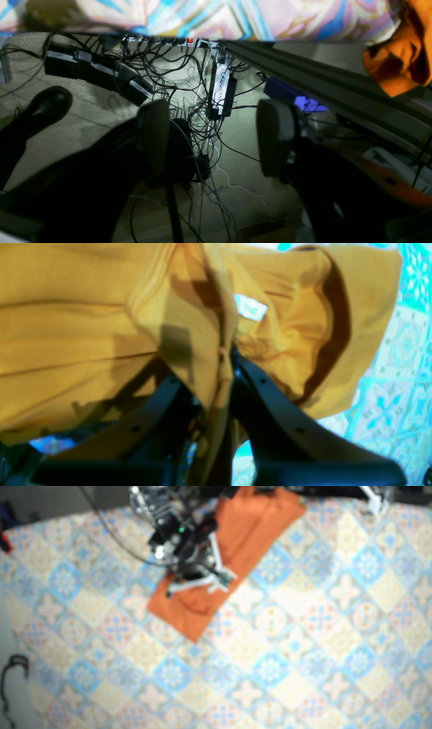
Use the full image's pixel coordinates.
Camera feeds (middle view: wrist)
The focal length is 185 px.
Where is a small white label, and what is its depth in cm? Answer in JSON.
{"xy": [251, 307], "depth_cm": 13.4}
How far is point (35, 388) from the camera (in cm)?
11.6
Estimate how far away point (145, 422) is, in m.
0.062
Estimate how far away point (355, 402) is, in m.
0.227
